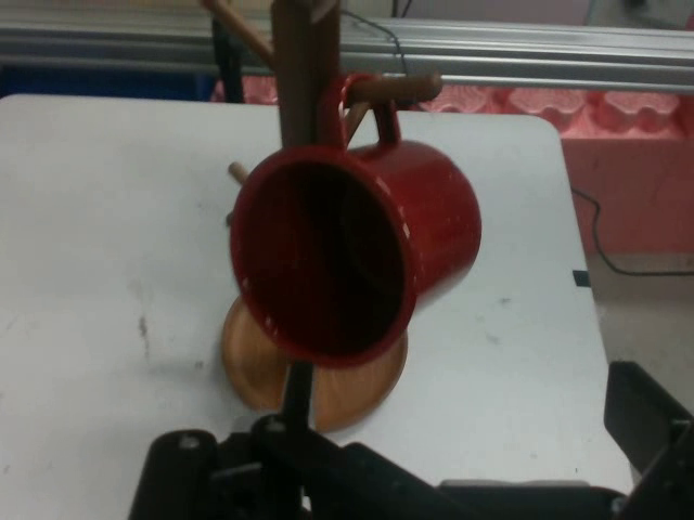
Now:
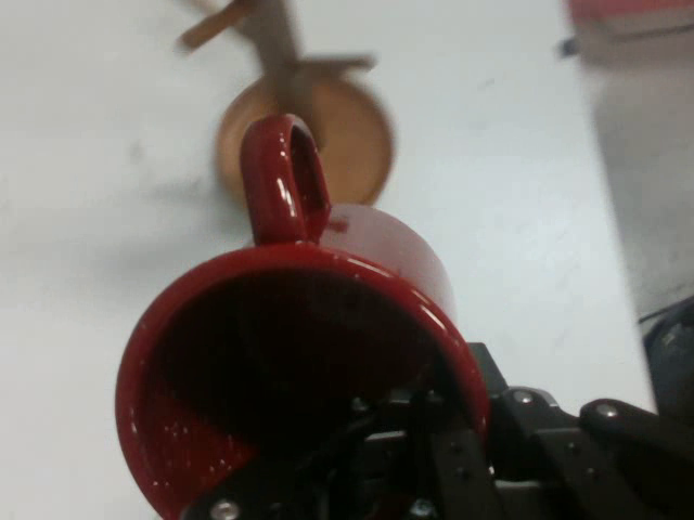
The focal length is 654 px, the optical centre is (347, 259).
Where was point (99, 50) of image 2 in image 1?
[126, 225]
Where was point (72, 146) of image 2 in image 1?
[78, 313]
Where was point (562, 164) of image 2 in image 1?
[579, 391]
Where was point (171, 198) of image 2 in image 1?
[170, 378]
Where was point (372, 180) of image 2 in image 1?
[383, 383]
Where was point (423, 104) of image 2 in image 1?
[439, 313]
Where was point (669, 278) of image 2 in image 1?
out of view
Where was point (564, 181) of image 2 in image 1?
[582, 409]
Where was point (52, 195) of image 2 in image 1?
[45, 361]
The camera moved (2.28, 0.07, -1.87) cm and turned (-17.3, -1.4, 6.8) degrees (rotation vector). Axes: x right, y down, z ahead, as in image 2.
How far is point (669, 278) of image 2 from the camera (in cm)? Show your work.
In image 1: out of view, so can't triangulate
Depth ~ 111.7 cm
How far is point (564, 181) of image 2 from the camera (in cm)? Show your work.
In image 1: (582, 409)
Lens distortion: small
Corrected for the turn = (582, 409) rotated by (17.3, 1.4, -6.8) degrees = (601, 180)
Shift in x = 601 - 564 = 37 px
Pixels from centre = 601 - 347 = 254 px
Depth = (focal length * move right - pixels from centre * move ahead) / shift = (654 * 2.28 - 254 * (-1.87)) / 37 = (1491.12 - (-474.98)) / 37 = 1966.1 / 37 = 53.1 cm
